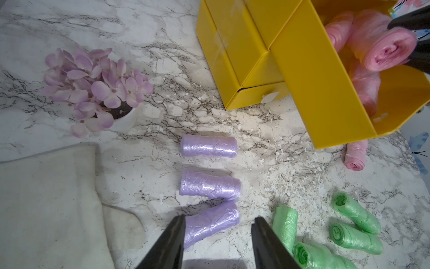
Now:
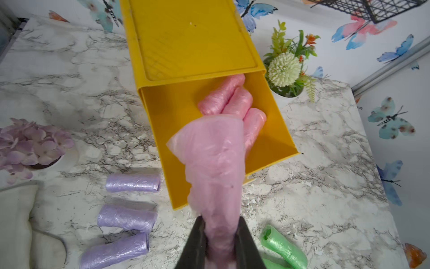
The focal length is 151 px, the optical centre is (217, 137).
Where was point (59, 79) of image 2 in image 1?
[95, 22]
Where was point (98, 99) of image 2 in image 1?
[146, 50]
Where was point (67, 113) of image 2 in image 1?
hidden
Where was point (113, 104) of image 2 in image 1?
[164, 58]
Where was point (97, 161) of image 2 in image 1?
[158, 122]
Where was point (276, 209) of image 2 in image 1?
[339, 177]
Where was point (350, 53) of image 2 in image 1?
hidden
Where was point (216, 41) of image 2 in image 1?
out of view
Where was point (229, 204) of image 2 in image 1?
moved
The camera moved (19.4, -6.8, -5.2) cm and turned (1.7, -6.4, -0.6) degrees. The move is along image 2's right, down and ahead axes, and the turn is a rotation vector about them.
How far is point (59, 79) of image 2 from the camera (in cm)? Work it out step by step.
Same point in image 1: (95, 22)
Lens distortion: small, but non-square pixels can throw off triangulation
Depth by eye ≈ 37.4 cm
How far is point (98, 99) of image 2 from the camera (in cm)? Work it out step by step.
Same point in image 1: (146, 50)
Lens distortion: small, but non-square pixels can throw off triangulation
Depth by eye ≈ 38.2 cm
